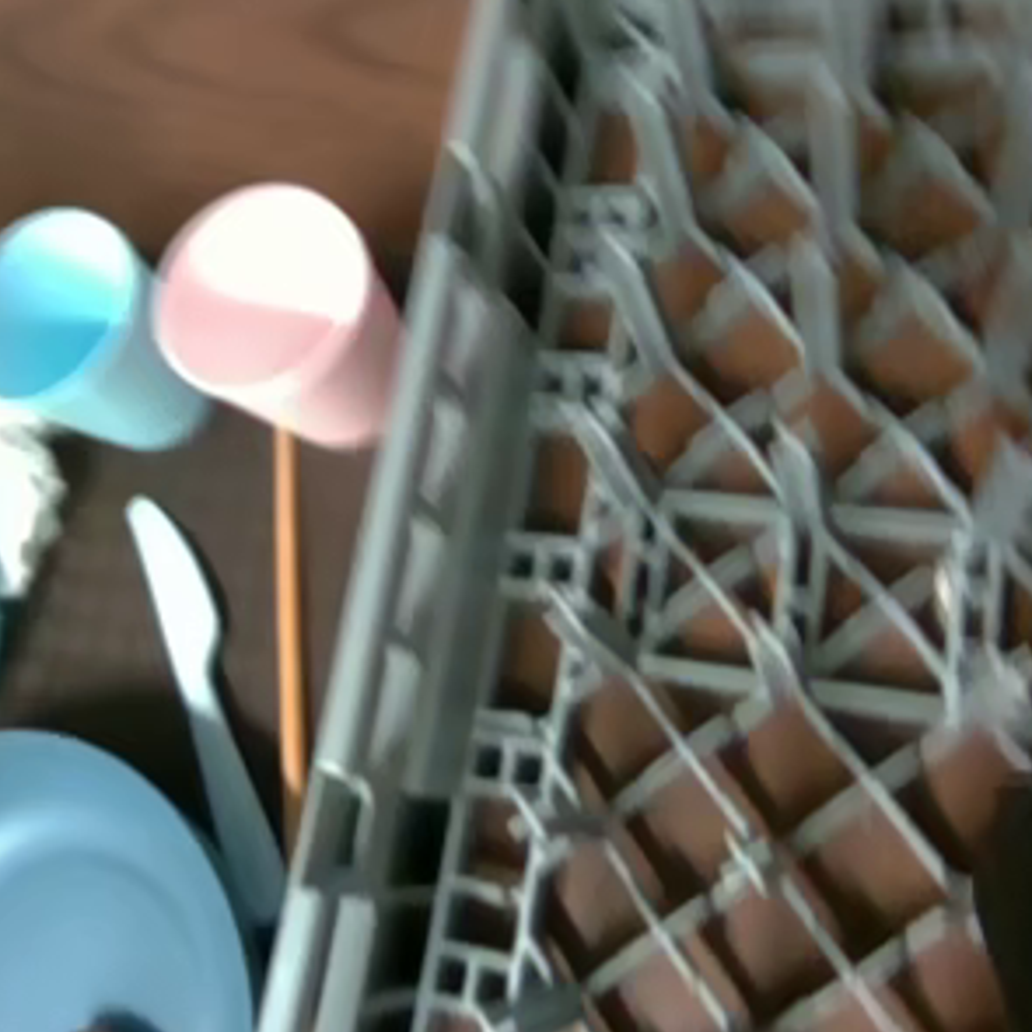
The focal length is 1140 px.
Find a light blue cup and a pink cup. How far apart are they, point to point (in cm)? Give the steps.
Light blue cup: pixel (75, 274), depth: about 42.9 cm
Pink cup: pixel (278, 313), depth: about 41.2 cm
Gap across the image: about 8.0 cm
Depth gap = 42.9 - 41.2 = 1.7 cm
Distance = sqrt(gap across the image^2 + depth gap^2) = sqrt(8.0^2 + 1.7^2) = 8.2 cm
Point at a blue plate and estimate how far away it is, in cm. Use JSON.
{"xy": [36, 921], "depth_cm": 42.3}
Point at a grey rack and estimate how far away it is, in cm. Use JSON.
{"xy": [960, 449], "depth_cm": 35.4}
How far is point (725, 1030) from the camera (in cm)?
32.6
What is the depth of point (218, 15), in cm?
54.7
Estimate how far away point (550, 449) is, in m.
0.40
